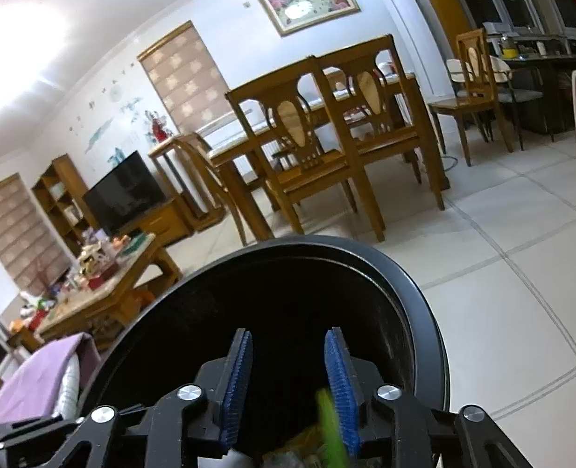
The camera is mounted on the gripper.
(1) Say the depth of the surface at 150,130. I need it in metres.
Solution: 3.26 metres
(2) Tell me the distance from the camera to the surface at 394,252. I need it in metres.
Solution: 1.40 metres
(3) What's the depth of the surface at 67,251 in this frame (metres)?
Solution: 3.59 metres
(4) Verify: the surface at 486,240 has smaller depth from the camera than the surface at 509,173. (yes/no)
Solution: Yes
